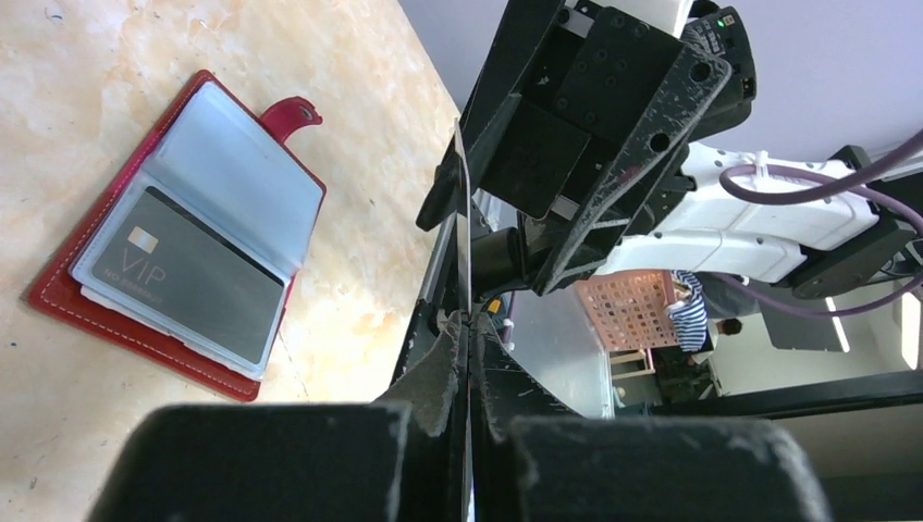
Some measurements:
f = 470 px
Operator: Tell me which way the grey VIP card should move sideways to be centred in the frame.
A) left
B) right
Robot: B
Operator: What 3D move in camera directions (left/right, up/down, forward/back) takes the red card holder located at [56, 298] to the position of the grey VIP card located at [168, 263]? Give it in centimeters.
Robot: right by 1.8 cm / up by 1.3 cm / forward by 3.7 cm
